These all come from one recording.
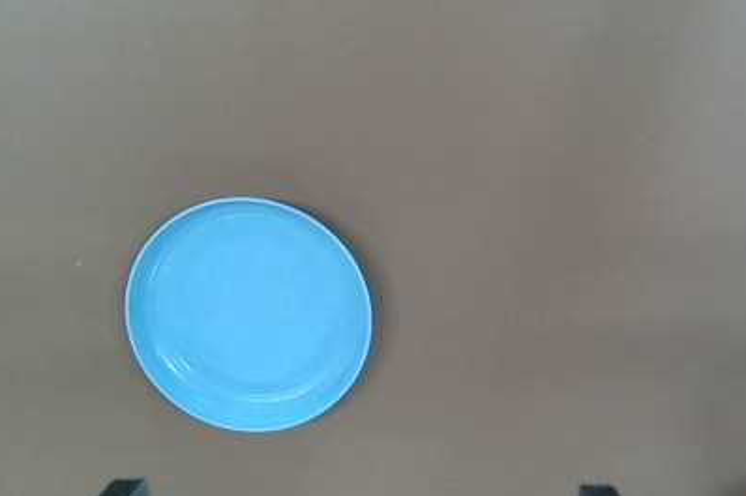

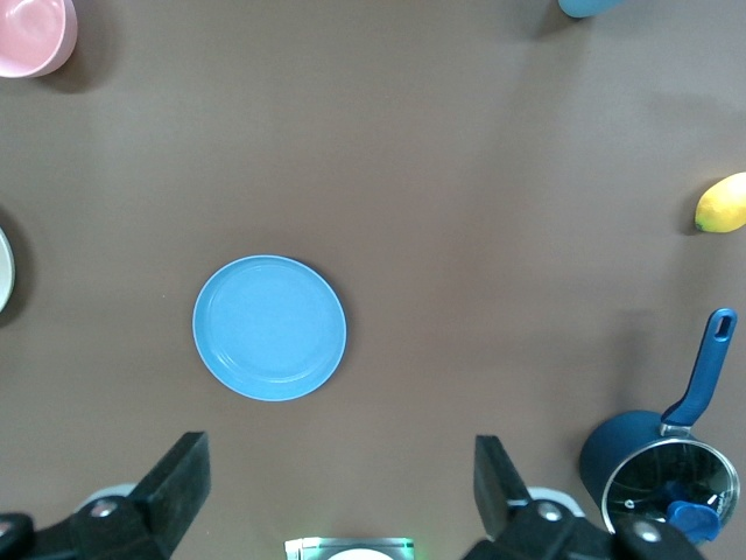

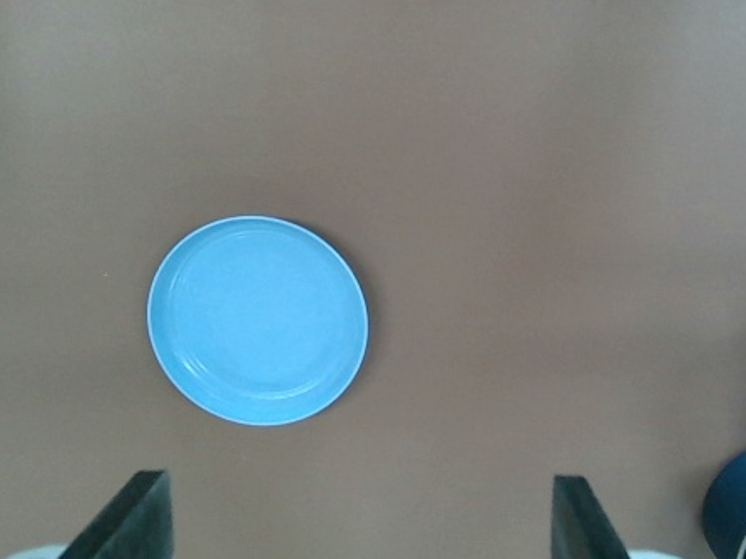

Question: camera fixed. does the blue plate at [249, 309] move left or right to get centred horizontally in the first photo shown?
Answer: right

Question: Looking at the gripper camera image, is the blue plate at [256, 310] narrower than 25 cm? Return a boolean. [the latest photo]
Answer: true

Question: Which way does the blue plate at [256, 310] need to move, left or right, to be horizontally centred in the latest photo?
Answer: right

